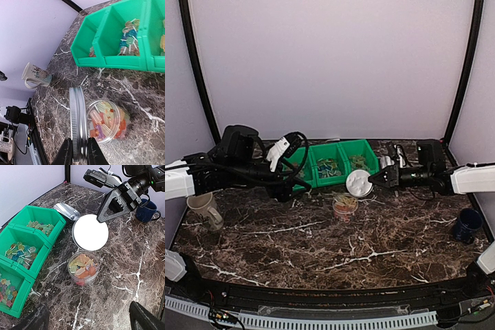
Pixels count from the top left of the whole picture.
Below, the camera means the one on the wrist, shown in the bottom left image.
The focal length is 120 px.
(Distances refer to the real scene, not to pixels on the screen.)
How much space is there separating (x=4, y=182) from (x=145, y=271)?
2.209ft

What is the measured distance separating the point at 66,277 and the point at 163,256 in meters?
0.381

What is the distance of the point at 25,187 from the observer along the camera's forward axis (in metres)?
0.512

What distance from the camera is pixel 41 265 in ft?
1.080

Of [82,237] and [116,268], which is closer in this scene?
[82,237]

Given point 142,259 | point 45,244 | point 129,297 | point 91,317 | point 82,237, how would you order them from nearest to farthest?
point 82,237 < point 91,317 < point 129,297 < point 45,244 < point 142,259

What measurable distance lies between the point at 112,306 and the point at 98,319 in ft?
0.173

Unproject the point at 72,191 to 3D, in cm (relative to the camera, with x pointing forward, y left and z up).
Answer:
(64.0, 6.3, 32.5)

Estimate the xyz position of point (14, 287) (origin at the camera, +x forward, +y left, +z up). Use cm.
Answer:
(30.7, 20.9, -12.2)

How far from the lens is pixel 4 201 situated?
442 millimetres

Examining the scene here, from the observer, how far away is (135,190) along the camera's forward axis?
0.252 meters

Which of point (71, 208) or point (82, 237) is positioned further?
point (71, 208)

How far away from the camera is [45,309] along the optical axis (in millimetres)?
87

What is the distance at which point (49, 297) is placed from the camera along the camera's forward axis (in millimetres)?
303

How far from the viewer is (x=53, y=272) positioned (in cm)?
34.9

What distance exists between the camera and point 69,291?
1.042 ft

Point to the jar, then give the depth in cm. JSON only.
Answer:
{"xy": [97, 268], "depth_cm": 30.3}

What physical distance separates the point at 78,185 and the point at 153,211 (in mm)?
486
